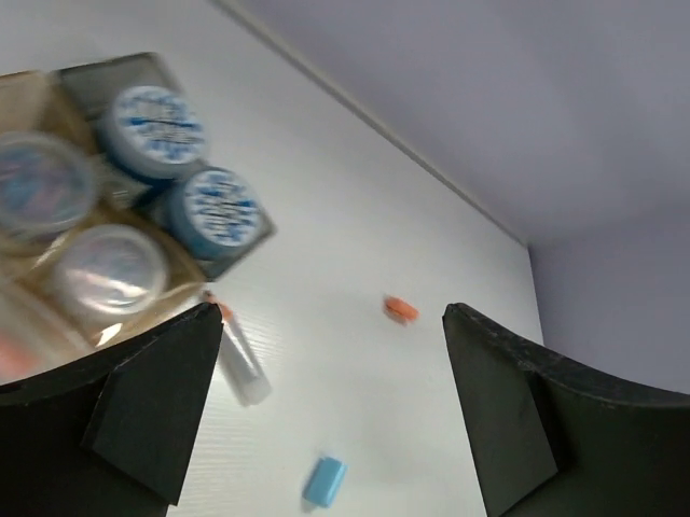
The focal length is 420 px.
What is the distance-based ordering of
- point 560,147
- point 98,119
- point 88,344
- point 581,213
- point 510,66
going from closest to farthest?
point 88,344 → point 98,119 → point 510,66 → point 560,147 → point 581,213

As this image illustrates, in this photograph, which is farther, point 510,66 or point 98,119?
point 510,66

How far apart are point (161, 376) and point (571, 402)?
90 millimetres

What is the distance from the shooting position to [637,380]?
2.630 feet

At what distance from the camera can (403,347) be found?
531 millimetres

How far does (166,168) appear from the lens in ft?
0.922

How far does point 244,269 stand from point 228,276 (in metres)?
0.019

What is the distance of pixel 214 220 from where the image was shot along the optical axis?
0.964ft

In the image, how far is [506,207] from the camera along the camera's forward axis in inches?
34.90

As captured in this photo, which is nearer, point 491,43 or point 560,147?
point 491,43

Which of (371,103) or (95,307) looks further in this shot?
(371,103)

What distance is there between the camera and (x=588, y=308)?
90.7 cm

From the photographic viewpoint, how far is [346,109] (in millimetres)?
592

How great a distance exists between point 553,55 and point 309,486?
596mm

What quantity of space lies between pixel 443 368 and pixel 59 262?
1.571ft

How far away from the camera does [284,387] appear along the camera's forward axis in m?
0.384

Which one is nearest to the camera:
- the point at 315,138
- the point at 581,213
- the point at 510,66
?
the point at 315,138

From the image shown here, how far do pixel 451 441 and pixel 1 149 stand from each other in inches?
21.36

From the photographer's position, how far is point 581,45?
542 mm

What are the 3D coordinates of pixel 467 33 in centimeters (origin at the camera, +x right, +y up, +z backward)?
(15.2, 29.4, -53.2)

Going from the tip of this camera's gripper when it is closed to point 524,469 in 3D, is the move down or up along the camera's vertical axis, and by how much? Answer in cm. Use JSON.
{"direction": "down", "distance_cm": 2.6}

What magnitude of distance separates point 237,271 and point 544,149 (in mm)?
590

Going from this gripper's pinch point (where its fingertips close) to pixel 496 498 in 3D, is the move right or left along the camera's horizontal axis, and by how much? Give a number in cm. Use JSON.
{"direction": "right", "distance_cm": 4.2}

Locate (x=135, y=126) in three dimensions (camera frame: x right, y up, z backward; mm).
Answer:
(-137, 89, -270)

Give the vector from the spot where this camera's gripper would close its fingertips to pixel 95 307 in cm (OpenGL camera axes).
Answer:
(-13.9, -0.8, -9.0)

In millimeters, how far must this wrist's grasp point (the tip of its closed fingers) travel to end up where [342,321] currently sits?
318

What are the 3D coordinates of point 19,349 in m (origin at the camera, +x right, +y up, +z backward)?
(-0.199, -0.051, -0.253)
